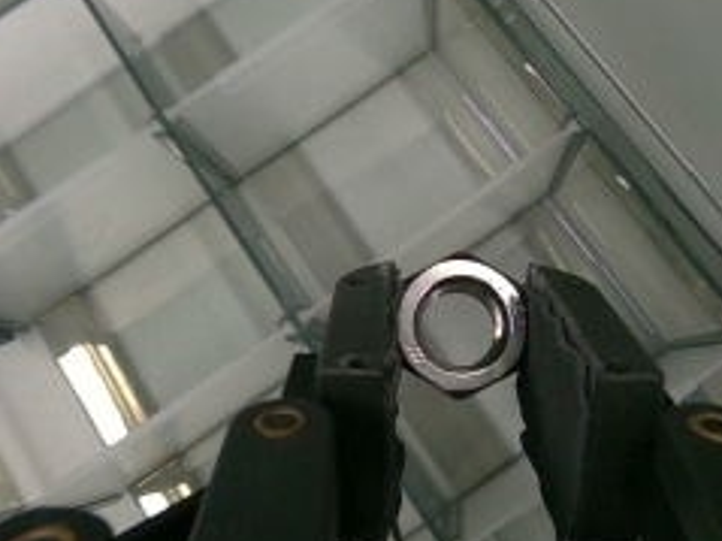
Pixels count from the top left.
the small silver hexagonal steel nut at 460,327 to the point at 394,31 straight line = 0.069 m
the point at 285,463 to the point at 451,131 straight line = 0.116 m
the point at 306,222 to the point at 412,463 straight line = 0.063 m
